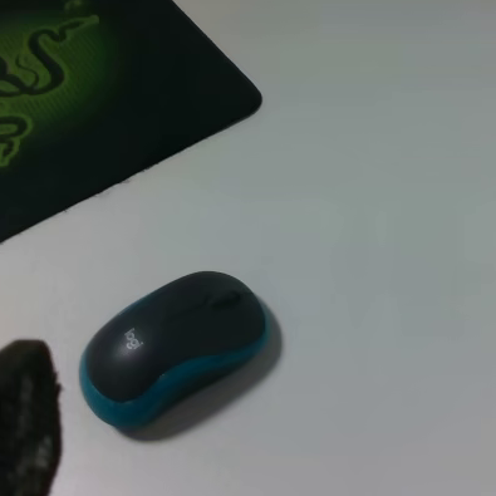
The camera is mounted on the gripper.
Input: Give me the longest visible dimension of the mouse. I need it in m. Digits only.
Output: 0.097
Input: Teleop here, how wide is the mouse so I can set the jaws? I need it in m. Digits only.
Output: 0.054
